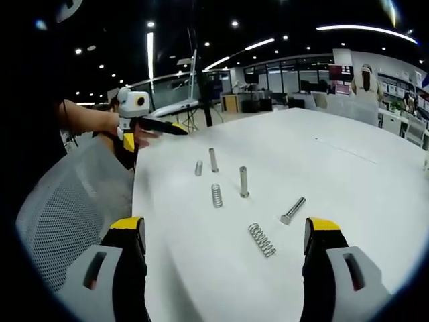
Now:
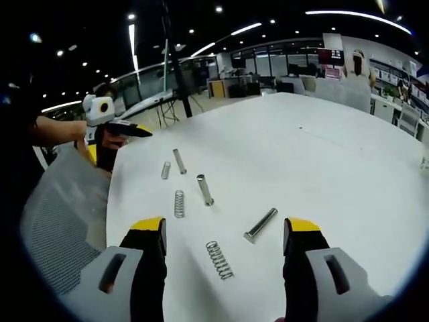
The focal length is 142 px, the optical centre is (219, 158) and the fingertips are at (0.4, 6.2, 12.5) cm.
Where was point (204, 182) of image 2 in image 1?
[245, 174]
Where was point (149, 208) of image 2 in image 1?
[184, 201]
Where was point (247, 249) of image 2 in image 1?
[282, 230]
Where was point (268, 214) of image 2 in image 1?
[299, 201]
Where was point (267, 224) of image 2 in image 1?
[297, 209]
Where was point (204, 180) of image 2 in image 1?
[245, 172]
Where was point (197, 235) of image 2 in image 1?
[236, 221]
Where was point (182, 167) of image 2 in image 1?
[215, 166]
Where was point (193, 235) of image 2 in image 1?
[232, 221]
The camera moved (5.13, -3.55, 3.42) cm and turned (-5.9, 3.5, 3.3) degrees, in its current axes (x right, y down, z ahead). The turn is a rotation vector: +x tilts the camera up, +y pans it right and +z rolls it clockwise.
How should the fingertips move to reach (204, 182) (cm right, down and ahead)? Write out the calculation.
Match in image 1: (245, 174)
Lens distortion: small
With the camera's turn undone = (245, 174) rotated by (5.9, -3.5, -3.3) degrees = (236, 158)
Shift in x = 236 - 204 = 32 px
Pixels from centre = 236 - 219 = 17 px
Depth = (focal length × move right - pixels from centre × move ahead) / shift = (142 × 5.13 - 17 × 3.42) / 32 = (728.46 - 58.14) / 32 = 670.32 / 32 = 20.9 cm
Right of the camera ≈ -2.2 cm
Down from the camera ≈ 3.7 cm
Offset = (right, down, depth) - fingertips = (-2.2, 3.7, 20.9) - (0.4, 6.2, 12.5) = (-2.6, -2.5, 8.4) cm
If I closed now, would that point be between the fingertips? no
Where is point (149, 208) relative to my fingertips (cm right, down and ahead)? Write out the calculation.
Match in image 1: (184, 201)
Lens distortion: too large to triangulate
Estimated depth ≈ 23.2 cm
Right of the camera ≈ -13.3 cm
Down from the camera ≈ 9.6 cm
Offset = (right, down, depth) - fingertips = (-13.3, 9.6, 23.2) - (0.4, 6.2, 12.5) = (-13.7, 3.4, 10.7) cm
If I closed now, would that point be between the fingertips? no
